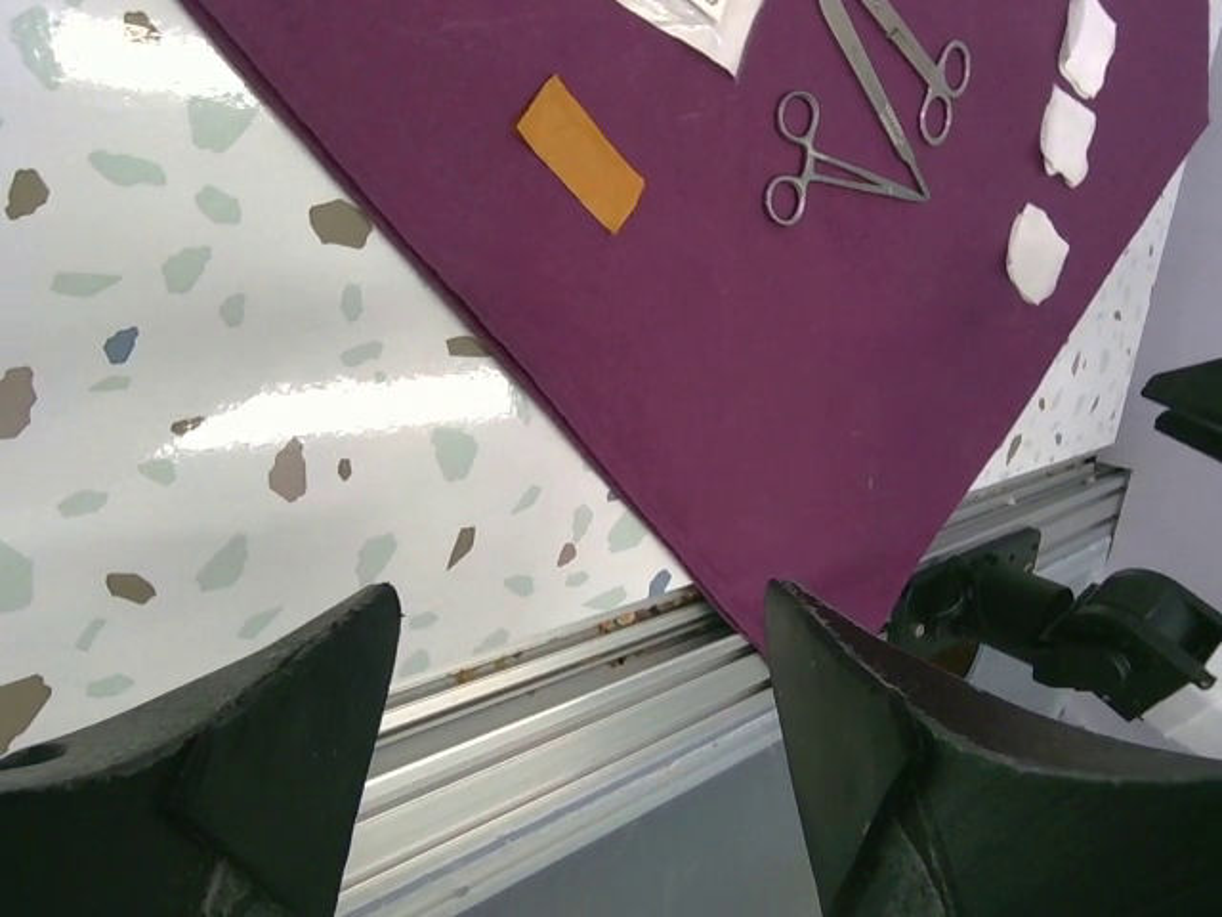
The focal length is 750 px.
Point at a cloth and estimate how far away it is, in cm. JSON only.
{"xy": [795, 396], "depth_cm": 38.2}
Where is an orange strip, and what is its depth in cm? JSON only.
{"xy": [558, 128], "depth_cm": 26.1}
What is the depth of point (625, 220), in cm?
28.9
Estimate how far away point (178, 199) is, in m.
0.20
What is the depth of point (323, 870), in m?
0.11
